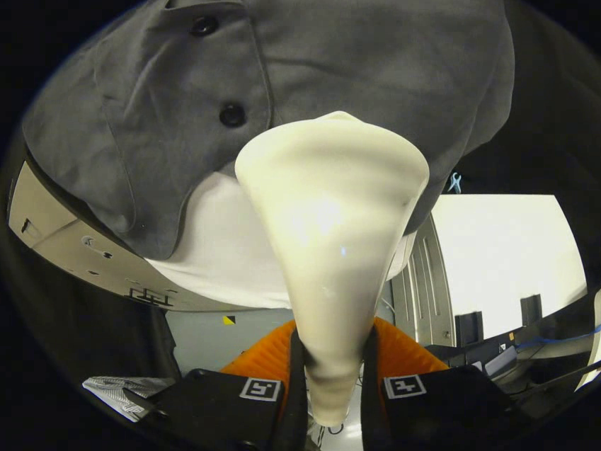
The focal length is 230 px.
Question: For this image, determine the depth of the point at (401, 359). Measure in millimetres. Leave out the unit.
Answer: 76

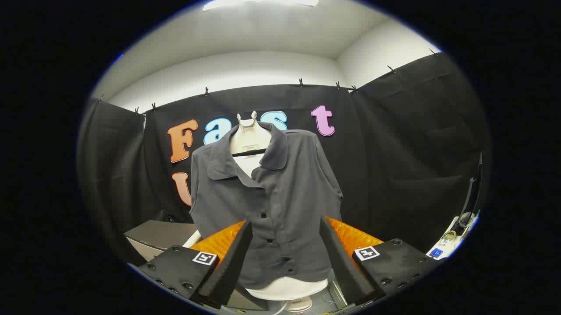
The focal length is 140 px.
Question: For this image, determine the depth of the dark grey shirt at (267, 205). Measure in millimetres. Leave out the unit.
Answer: 393

